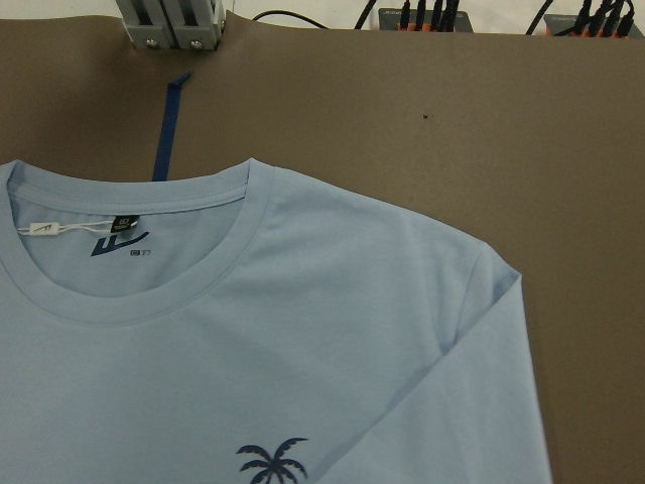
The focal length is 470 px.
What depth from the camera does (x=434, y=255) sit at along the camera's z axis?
307 mm

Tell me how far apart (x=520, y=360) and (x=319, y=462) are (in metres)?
0.14

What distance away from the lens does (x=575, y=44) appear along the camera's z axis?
369 mm

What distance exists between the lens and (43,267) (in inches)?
11.82

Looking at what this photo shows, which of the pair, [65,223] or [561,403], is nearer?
[561,403]

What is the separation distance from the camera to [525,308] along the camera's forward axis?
0.30 metres

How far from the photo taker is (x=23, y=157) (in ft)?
1.07

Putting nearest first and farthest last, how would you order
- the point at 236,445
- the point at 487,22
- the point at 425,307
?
the point at 236,445, the point at 425,307, the point at 487,22

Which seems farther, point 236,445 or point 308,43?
point 308,43

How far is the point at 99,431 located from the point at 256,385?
0.09m

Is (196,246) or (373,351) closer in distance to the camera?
(373,351)

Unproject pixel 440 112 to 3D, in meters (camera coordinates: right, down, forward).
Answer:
(0.087, -0.095, 0.346)

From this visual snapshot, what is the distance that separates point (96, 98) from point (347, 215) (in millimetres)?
206

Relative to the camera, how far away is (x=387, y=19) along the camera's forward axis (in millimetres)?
474

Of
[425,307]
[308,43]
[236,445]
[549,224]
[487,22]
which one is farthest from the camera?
[487,22]

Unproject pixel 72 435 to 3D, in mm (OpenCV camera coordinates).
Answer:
(-145, 112, 267)

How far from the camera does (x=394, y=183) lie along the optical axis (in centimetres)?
32.6

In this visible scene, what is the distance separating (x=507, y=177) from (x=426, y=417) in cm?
17.2

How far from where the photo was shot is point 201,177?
1.064ft

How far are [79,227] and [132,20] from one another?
0.496 ft

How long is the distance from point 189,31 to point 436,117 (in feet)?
0.62

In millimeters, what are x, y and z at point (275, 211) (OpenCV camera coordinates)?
(-33, -20, 316)

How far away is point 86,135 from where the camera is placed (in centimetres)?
33.4
